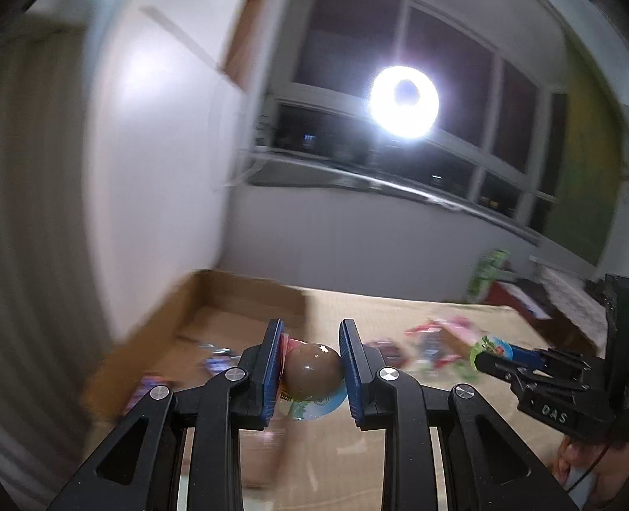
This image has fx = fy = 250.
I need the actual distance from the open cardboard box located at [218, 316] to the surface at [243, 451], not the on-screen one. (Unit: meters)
0.200 meters

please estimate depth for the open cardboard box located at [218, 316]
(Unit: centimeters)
33.2 centimeters

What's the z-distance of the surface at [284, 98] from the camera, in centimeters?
128.7 centimeters

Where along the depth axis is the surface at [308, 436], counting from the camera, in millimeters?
203 millimeters

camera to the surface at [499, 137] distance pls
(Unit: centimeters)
146.5 centimeters

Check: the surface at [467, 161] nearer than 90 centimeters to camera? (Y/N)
N

